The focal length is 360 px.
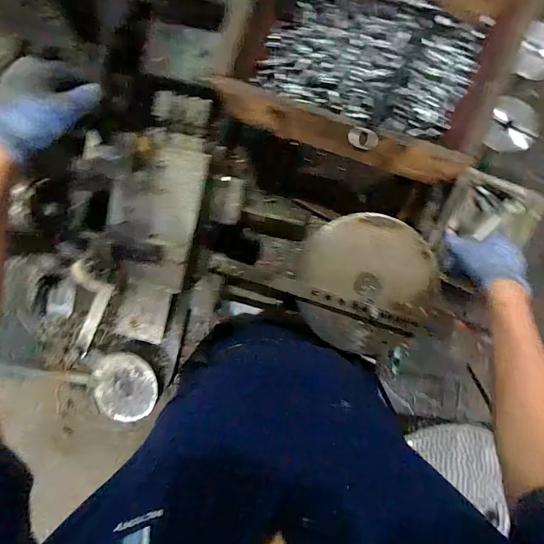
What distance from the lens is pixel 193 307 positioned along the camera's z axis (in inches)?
20.83

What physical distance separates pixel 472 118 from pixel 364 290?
29.3 centimetres

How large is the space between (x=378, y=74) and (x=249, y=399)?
1.623ft

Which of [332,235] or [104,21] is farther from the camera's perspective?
[104,21]

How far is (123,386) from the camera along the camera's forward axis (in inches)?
20.39

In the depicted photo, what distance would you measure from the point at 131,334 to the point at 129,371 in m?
0.052

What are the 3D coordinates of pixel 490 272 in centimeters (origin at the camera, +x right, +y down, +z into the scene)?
(27.2, 0.1, 45.1)

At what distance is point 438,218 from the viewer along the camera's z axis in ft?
1.926

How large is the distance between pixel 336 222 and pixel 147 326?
0.994 ft

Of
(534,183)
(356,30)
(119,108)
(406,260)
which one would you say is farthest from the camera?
(534,183)

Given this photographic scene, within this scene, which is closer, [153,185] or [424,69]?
[153,185]

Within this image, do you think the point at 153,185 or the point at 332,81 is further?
the point at 332,81

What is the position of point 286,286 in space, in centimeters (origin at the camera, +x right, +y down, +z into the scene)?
(2.0, 2.1, 50.2)

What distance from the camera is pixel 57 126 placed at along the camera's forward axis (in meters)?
0.342

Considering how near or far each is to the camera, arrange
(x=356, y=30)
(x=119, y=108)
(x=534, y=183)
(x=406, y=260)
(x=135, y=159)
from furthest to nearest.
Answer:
(x=534, y=183)
(x=119, y=108)
(x=356, y=30)
(x=406, y=260)
(x=135, y=159)

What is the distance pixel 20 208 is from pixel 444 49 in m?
0.602

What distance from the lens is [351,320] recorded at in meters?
0.494

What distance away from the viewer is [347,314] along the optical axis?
0.495 metres

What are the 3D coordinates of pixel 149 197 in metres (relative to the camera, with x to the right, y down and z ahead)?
(-0.155, -0.094, 0.458)

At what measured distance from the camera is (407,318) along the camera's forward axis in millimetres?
482

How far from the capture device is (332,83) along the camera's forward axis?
0.552 metres

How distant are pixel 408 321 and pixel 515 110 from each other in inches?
12.66

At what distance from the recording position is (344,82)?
0.546 meters
